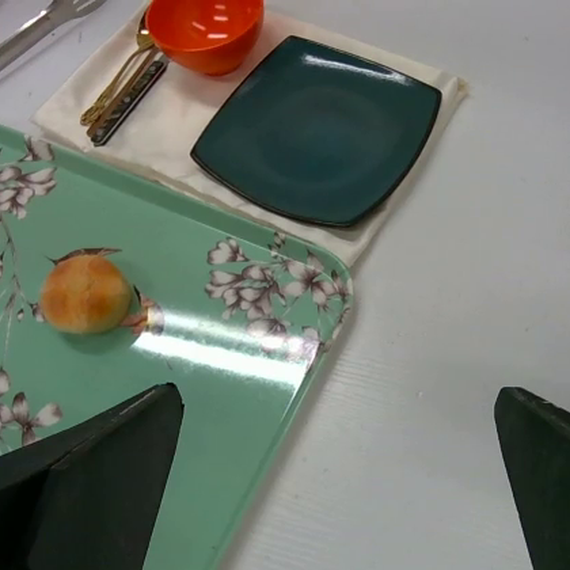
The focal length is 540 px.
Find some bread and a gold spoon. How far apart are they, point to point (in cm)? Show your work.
Bread: at (87, 292), depth ≈ 39.7 cm
Gold spoon: at (92, 111), depth ≈ 52.0 cm
Gap in the image plane ≈ 19.2 cm
Depth gap = 52.0 - 39.7 = 12.3 cm
Straight-line distance = sqrt(gap in the image plane^2 + depth gap^2) = sqrt(19.2^2 + 12.3^2) = 22.8 cm
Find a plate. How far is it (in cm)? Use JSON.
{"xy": [326, 128], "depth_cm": 47.6}
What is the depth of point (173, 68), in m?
0.54
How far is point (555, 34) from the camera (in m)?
0.52
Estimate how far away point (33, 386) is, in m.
0.41
